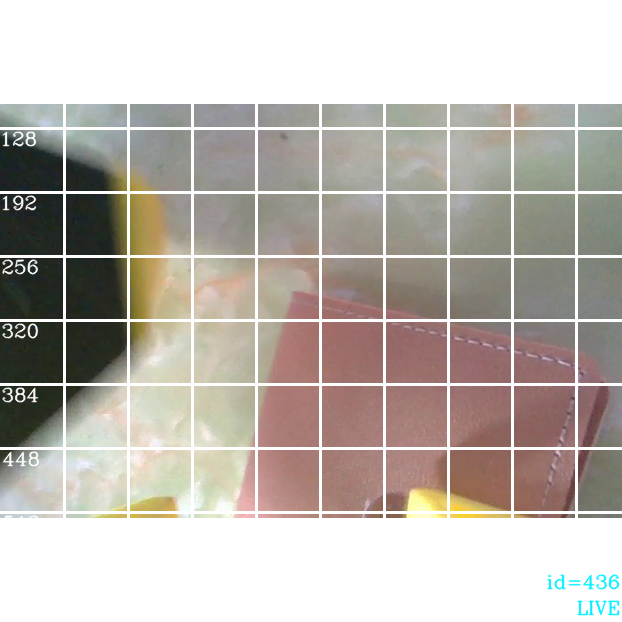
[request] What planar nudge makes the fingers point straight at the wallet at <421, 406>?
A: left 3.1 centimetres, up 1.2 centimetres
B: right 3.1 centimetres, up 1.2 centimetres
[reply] B
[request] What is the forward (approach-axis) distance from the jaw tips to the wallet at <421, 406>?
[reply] 2.2 centimetres.
